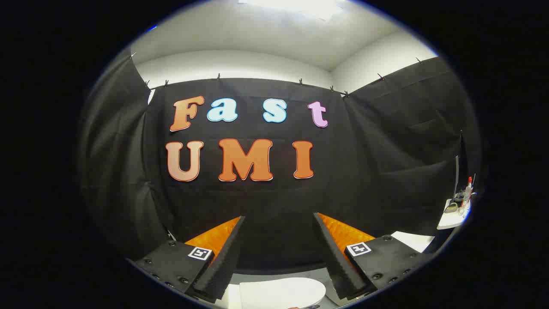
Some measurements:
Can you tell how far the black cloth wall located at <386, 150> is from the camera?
Roughly 100.0 cm
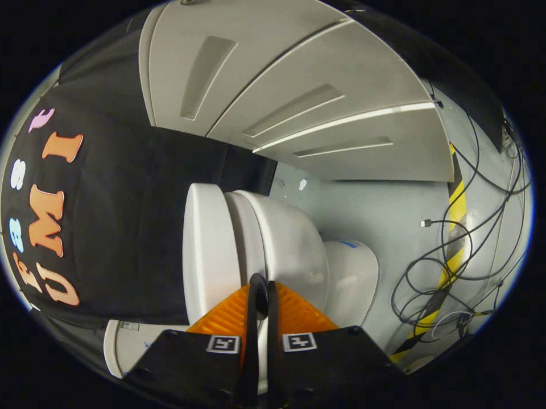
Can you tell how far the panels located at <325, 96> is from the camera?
Roughly 15.5 cm
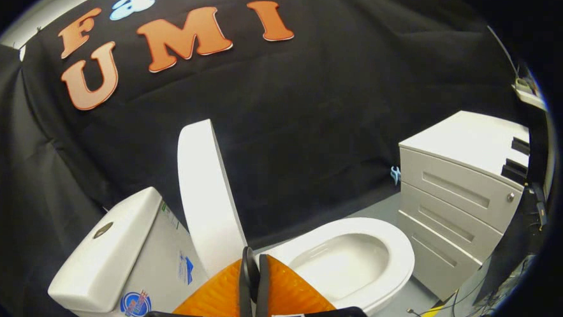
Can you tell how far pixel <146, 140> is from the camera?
Roughly 78.3 cm
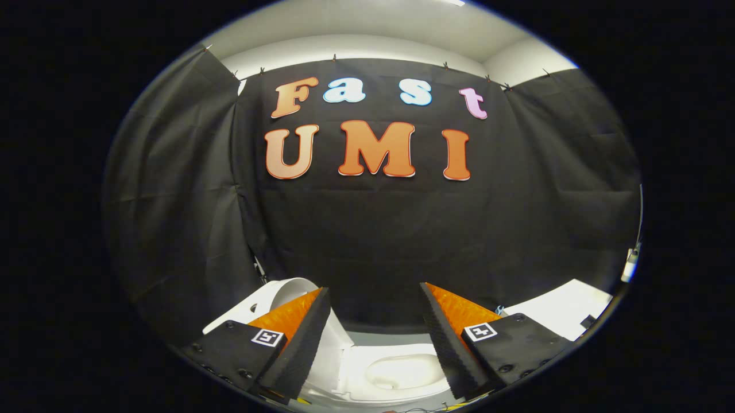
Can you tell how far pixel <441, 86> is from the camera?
Roughly 95.4 cm
